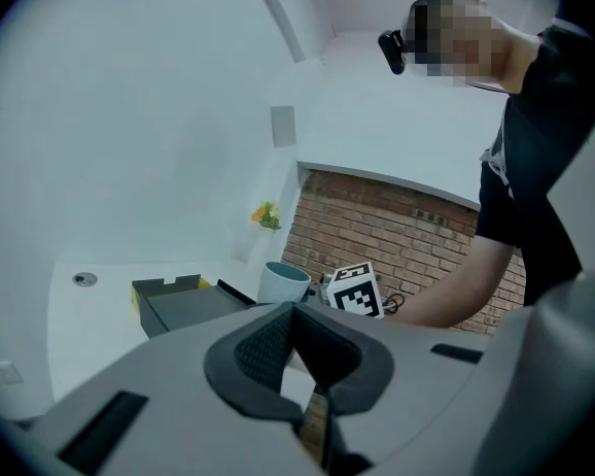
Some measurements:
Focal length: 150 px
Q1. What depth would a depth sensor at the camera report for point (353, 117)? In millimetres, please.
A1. 735

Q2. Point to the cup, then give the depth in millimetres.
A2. (285, 281), 213 millimeters

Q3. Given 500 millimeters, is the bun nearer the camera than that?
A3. Not found

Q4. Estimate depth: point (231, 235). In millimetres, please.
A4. 754

